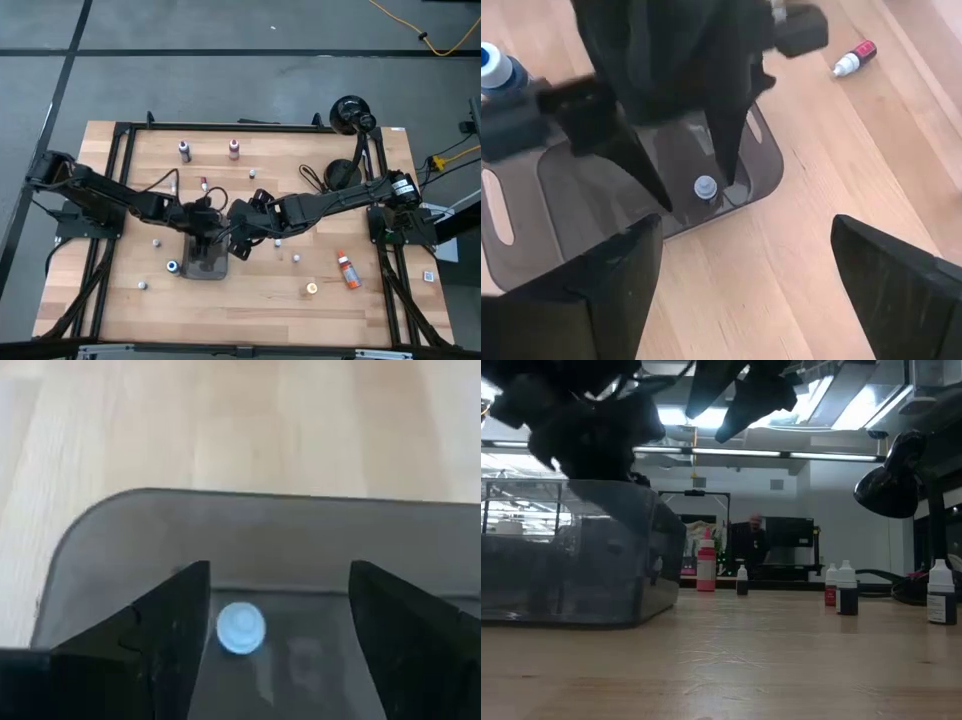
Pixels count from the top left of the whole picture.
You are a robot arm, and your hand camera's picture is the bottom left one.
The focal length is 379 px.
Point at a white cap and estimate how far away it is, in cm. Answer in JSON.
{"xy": [239, 629], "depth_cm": 13.3}
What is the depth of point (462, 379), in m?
0.244
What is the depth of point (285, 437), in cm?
21.8
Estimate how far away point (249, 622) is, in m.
0.134
